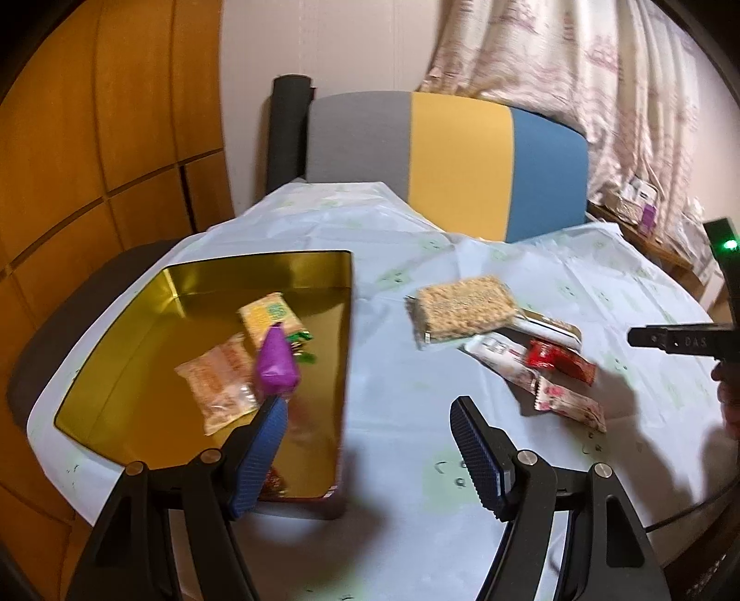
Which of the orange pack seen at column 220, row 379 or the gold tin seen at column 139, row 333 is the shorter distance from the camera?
orange pack
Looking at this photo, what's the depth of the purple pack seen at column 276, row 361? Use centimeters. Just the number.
18.7
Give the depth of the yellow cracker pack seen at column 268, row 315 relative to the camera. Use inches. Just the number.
11.0
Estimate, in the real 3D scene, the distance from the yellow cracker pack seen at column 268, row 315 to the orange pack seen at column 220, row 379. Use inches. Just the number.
3.5
